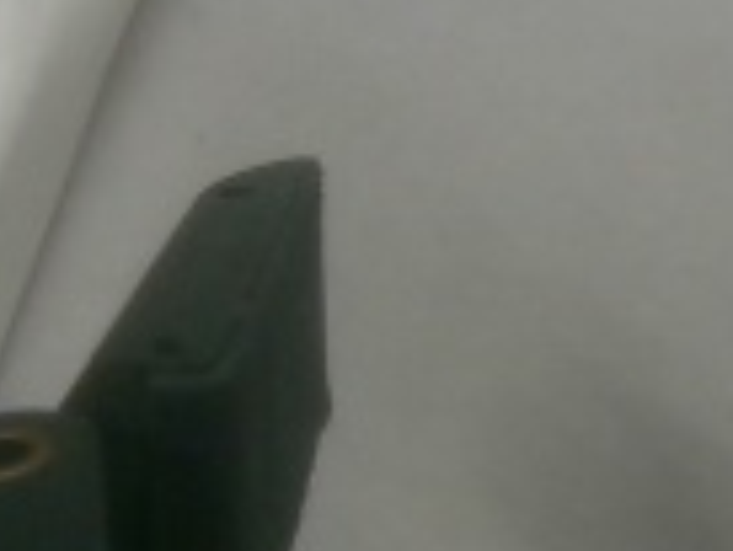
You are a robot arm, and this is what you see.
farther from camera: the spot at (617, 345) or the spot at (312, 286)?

That's the spot at (617, 345).

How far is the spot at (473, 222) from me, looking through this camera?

Looks like 0.155 m.

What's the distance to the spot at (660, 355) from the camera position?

It's about 0.141 m away.

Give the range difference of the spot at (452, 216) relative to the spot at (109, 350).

Roughly 0.080 m farther from the camera.

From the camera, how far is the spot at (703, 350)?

The spot at (703, 350) sits about 0.140 m away.

